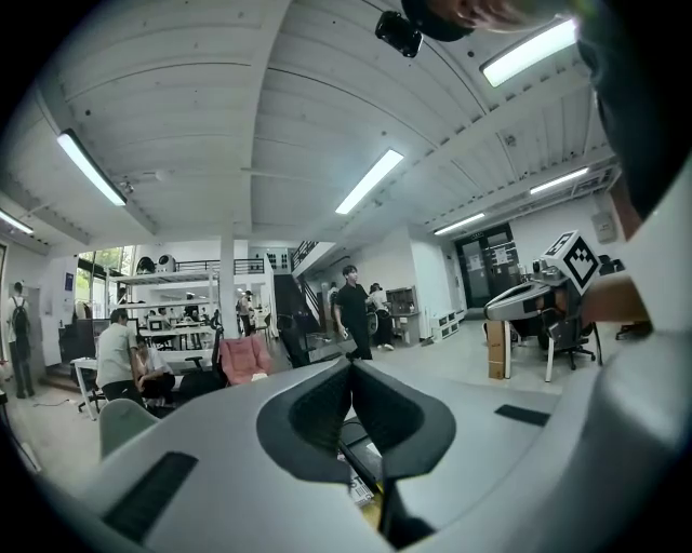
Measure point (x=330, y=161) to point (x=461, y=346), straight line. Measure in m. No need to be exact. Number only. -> 3.8
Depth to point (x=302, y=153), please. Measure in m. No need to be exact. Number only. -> 1.6
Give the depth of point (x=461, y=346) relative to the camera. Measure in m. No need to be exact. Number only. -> 2.7
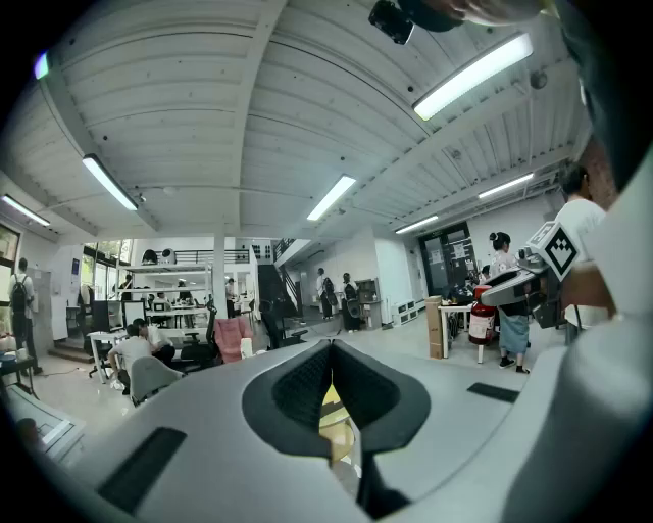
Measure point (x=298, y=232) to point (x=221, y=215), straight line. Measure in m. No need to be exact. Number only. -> 1.9
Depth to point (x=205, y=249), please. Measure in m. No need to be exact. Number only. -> 6.5
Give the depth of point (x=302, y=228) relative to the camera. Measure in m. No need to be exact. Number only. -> 4.1
